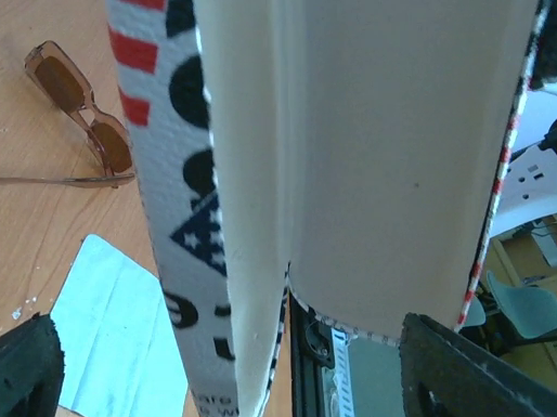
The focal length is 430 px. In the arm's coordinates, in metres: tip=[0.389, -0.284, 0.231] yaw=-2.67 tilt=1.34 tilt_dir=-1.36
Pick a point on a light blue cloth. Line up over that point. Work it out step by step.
Light blue cloth: pixel (126, 383)
Where the gripper would land: (228, 342)
Gap right in the image ~ 0.125 m (measured parallel to the ground, though from here the point appears left of the landing spot)
Gap up in the image ~ 0.081 m (measured parallel to the ground, though from here the point appears below the landing spot)
Image right, in the arm's axes = (cos(yaw), sin(yaw)) = (cos(-2.67), sin(-2.67)) = (-0.891, -0.454)
Image up, in the arm's axes = (-sin(yaw), cos(yaw)) = (0.454, -0.891)
Move = gap right * image right + gap up * image up = 0.125 * (-0.891, -0.454) + 0.081 * (0.454, -0.891) = (-0.075, -0.129) m
Target = tip + move = (0.389, -0.284) + (-0.075, -0.129) = (0.314, -0.413) m
Distance to move = sqrt((-0.075)**2 + (-0.129)**2) = 0.149 m
Already lined up (within 0.02 m)? 0.149 >= 0.02, so no
